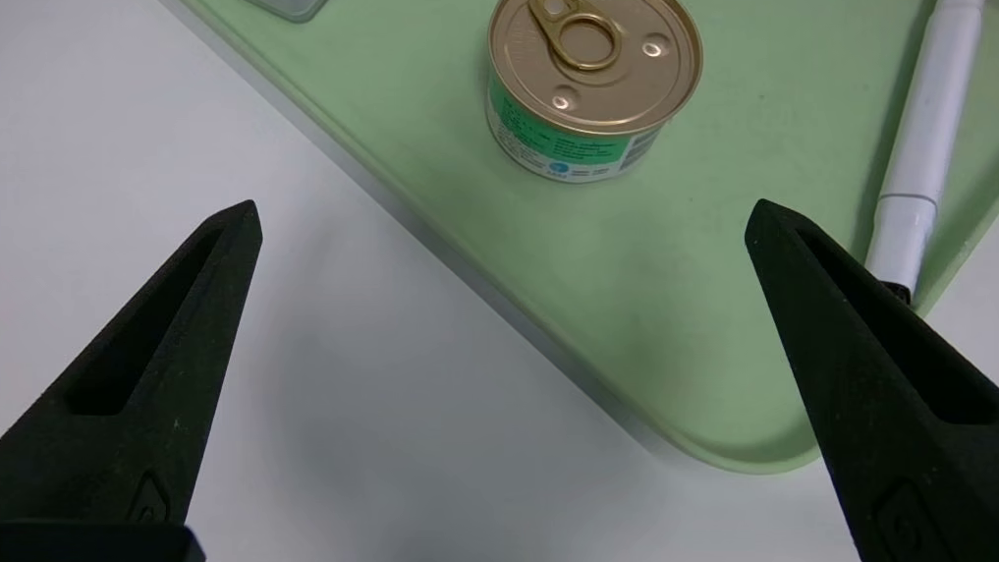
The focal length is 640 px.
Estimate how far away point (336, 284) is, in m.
0.206
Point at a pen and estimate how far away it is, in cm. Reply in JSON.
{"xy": [918, 164], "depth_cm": 20.5}
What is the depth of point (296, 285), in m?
0.206
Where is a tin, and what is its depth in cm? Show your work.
Location: (595, 49)
Endpoints: (489, 69), (699, 75)
Size in the image = √((699 - 489)² + (75 - 69)²) = 210 px
Physical size ≈ 6.5 cm
Distance from the camera = focal length · physical size / size in the image = 640 · 6.5 / 210 = 19.8 cm
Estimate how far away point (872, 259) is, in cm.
19.8
